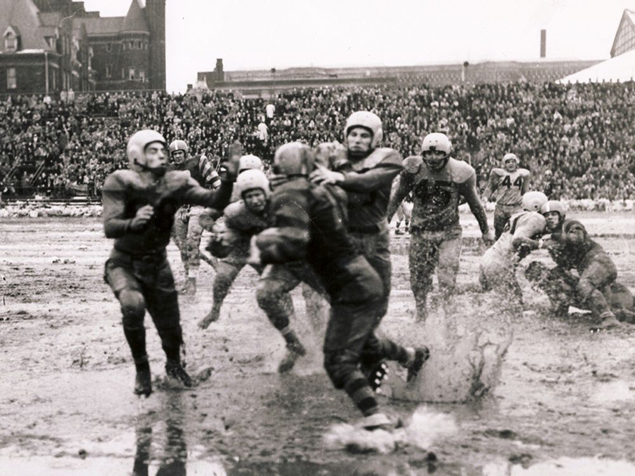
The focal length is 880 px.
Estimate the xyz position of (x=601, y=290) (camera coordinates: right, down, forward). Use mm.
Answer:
(2982, 551, 9305)

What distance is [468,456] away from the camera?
15.9ft

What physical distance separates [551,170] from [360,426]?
2696 centimetres

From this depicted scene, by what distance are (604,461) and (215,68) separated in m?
71.8

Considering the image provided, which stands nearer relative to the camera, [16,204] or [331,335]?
[331,335]

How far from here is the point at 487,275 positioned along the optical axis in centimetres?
962

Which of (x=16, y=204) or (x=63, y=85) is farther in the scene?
(x=63, y=85)

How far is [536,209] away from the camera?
9.68 metres

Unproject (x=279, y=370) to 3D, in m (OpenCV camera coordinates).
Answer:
(-0.31, 1.06, 7.09)

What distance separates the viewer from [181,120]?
120ft

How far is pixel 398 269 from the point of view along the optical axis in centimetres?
1440

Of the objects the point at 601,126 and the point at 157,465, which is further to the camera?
the point at 601,126

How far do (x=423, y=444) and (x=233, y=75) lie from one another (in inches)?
2762

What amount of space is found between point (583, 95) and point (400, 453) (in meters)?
32.7

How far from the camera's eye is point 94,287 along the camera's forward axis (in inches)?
501

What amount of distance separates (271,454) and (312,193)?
148 cm

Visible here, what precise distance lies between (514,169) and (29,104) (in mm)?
34121

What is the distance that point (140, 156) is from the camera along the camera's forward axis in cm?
625

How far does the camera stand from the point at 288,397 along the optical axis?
629 centimetres

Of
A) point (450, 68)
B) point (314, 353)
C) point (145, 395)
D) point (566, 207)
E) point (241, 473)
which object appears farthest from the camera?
point (450, 68)

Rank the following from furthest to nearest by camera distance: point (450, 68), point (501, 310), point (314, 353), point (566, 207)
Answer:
point (450, 68)
point (566, 207)
point (501, 310)
point (314, 353)

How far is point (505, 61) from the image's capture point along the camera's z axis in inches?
2815

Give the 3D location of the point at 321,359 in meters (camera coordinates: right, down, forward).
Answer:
(0.03, 1.02, 7.45)
